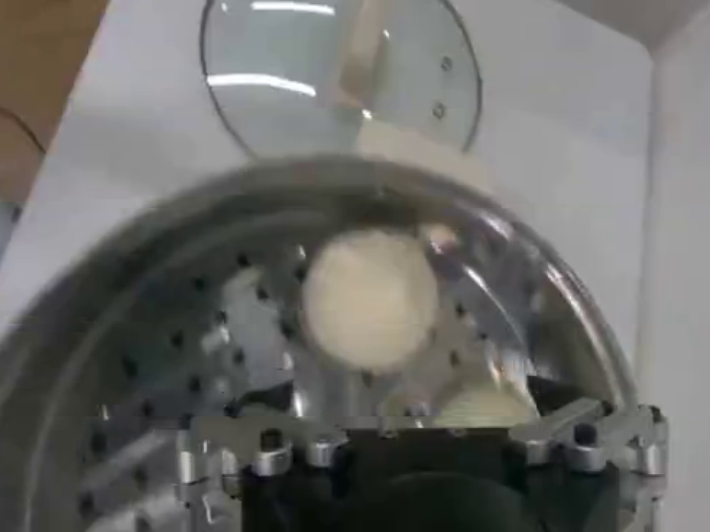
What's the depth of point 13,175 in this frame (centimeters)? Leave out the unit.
106.1
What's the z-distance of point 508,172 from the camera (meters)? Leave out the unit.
0.503
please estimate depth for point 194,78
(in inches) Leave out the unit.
17.8
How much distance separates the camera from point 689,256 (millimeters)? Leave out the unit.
473
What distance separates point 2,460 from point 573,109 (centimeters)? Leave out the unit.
59.6
